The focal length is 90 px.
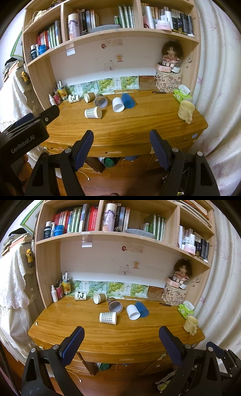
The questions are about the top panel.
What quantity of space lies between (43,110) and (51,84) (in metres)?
0.245

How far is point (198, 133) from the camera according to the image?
393 mm

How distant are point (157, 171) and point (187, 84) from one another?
2.995 feet

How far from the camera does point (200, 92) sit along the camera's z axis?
1.540 ft

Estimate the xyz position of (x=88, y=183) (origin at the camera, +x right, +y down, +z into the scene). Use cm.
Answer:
(-36.8, 85.5, 72.3)

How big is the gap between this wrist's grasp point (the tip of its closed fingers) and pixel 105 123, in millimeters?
375

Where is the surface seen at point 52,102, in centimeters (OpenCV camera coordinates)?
(-60.2, -3.3, 63.5)

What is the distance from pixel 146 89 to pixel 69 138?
0.669 m

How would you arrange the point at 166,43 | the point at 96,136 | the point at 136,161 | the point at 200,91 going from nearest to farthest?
the point at 96,136
the point at 200,91
the point at 166,43
the point at 136,161

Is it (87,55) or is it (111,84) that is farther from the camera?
(111,84)

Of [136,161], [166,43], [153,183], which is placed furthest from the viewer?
[136,161]

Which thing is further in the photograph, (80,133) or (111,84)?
(111,84)

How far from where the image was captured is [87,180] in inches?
29.63

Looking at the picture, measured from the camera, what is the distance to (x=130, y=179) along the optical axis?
765 mm

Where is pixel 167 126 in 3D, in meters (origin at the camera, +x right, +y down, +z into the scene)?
(0.229, 0.103, 0.425)

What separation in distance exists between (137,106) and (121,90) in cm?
26.0

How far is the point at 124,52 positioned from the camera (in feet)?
2.089

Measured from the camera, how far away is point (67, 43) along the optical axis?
0.333 metres

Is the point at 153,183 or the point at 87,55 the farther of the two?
the point at 153,183

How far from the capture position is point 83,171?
2.750ft

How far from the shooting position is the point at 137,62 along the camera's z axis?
0.687 meters

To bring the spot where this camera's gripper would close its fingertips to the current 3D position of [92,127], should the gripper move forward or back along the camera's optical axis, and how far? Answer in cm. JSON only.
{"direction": "forward", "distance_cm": 34.1}

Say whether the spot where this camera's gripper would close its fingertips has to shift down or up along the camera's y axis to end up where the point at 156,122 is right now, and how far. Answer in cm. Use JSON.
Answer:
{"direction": "down", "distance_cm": 4.5}

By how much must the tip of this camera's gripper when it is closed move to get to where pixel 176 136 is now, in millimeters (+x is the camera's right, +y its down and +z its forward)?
(260, 108, 242)

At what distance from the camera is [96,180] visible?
0.763 m

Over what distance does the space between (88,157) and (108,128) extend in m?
0.387

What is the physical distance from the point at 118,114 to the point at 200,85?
0.595 meters
